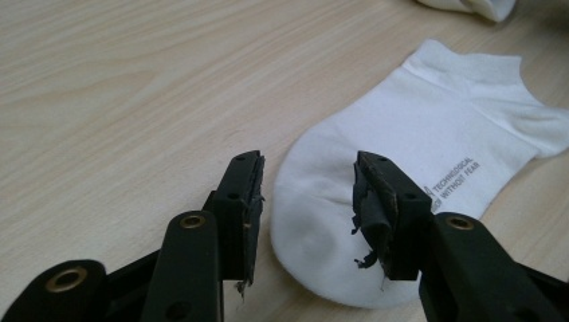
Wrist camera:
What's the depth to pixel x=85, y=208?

roughly 12.1cm

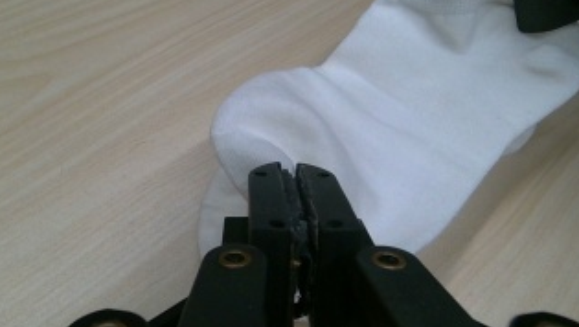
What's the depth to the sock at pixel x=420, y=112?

roughly 16.6cm

